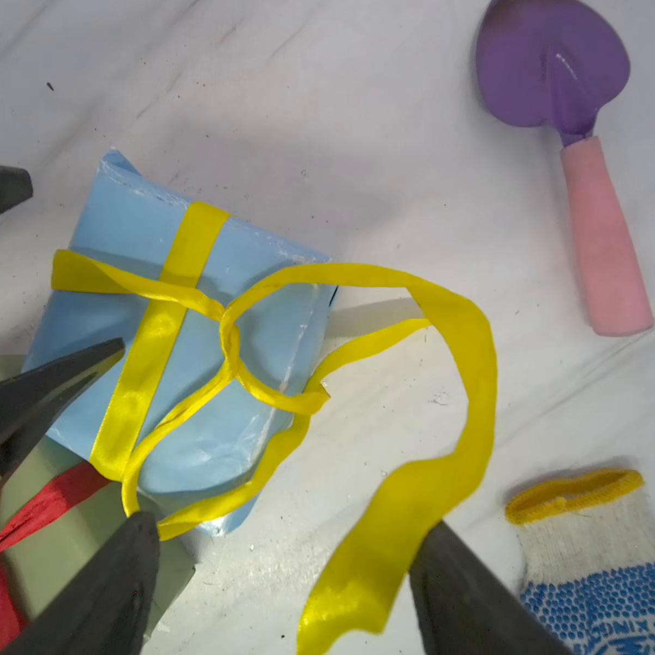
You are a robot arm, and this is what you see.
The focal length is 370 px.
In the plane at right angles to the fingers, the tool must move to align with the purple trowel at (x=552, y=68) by 15.2 centimetres right and 11.4 centimetres up.
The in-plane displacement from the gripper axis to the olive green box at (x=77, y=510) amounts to 10.8 centimetres left and 8.4 centimetres down.
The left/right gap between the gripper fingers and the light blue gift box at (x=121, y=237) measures 7.8 centimetres left.
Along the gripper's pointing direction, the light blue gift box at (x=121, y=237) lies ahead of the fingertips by 11.5 centimetres.
